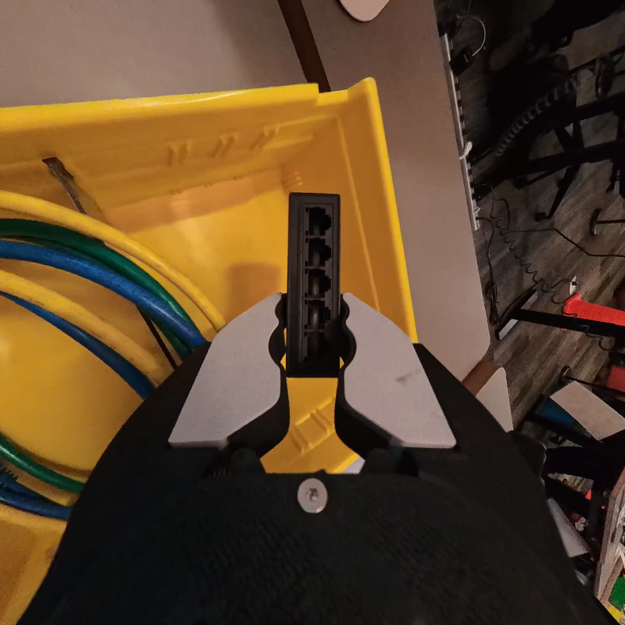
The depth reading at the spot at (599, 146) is 1191 millimetres.
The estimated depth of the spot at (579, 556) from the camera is 2487 millimetres.
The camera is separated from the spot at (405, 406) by 72 millimetres.
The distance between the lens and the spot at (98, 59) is 160 millimetres.
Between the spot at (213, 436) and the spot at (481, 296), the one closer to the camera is the spot at (213, 436).
